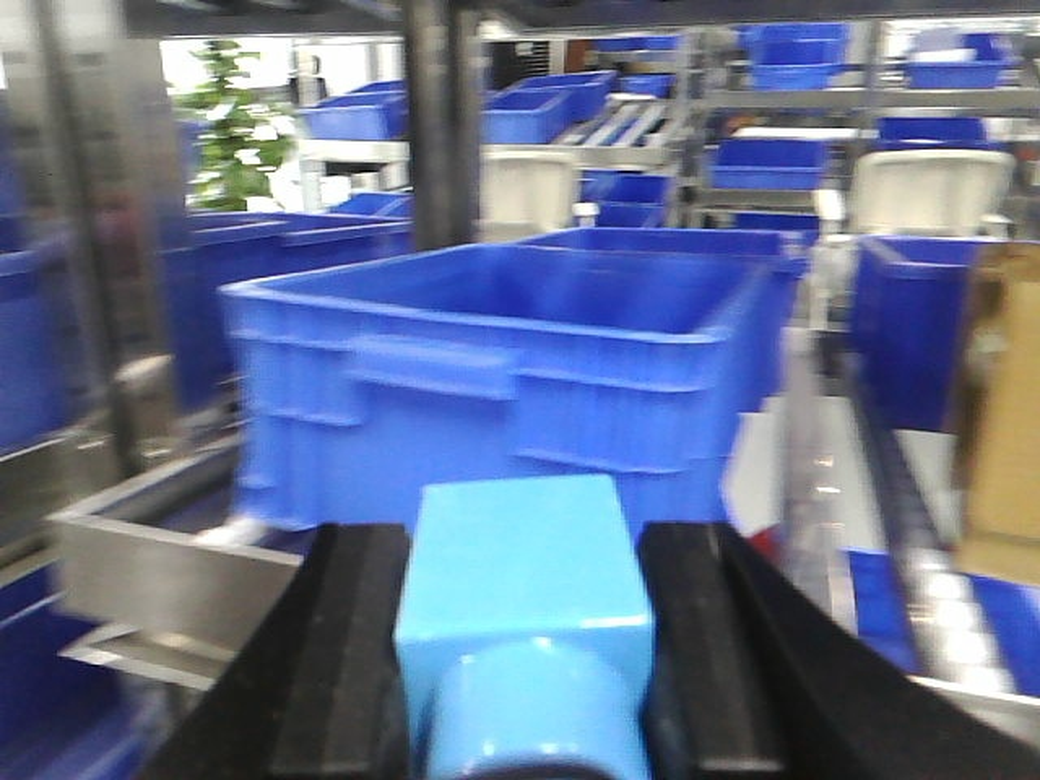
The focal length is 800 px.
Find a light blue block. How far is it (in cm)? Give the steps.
Location: (525, 634)
Endpoints: (397, 627), (652, 627)
Span in the image = 652 - 397 = 255 px
True span: about 3.0 cm
Distance = focal length * true span / span in the image = 800 * 3.0 / 255 = 9.4 cm
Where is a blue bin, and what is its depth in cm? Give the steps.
Location: (34, 410)
Endpoints: (34, 252), (34, 439)
Span in the image = 439 - 252 = 187 px
True span: about 15.2 cm
Distance = focal length * true span / span in the image = 800 * 15.2 / 187 = 65.0 cm
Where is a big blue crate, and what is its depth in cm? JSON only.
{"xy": [489, 361], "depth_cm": 46.4}
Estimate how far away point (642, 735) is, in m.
0.09
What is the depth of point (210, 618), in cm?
51.6
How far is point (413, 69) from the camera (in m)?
0.77
